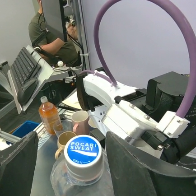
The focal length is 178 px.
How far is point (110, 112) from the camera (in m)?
0.176
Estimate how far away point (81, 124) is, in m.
0.795
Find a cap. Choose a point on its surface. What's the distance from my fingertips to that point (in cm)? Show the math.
Where the fingertips would meet: at (70, 133), depth ≈ 14.9 cm
Cap: at (72, 146), depth ≈ 13.6 cm
Ahead = object depth − fingertip depth = 13.6 − 14.9 = -1.3 cm
Right of the fingertips ≈ 0.2 cm
Down from the fingertips ≈ 0.8 cm
Total distance = √(ahead² + right² + down²) = √((-1.3)² + 0.2² + 0.8²) = 1.5 cm
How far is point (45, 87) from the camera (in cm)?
232.2
